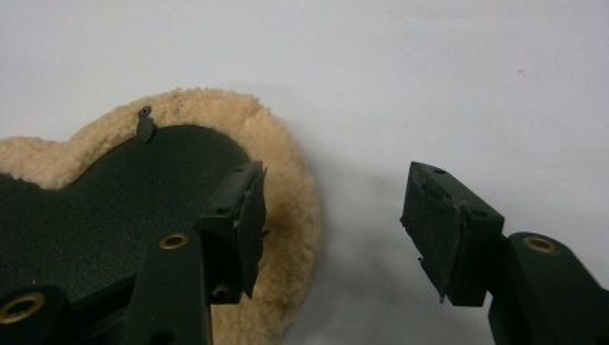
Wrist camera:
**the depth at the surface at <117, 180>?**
Estimated at 11.2 centimetres.

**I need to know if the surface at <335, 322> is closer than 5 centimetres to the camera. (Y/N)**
N

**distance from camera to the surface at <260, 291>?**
Around 8.5 centimetres.

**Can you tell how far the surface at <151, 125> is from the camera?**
Somewhere near 12.8 centimetres.

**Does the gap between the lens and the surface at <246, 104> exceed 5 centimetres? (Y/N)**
Y

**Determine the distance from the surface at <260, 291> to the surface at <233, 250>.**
Straight line: 2.2 centimetres.

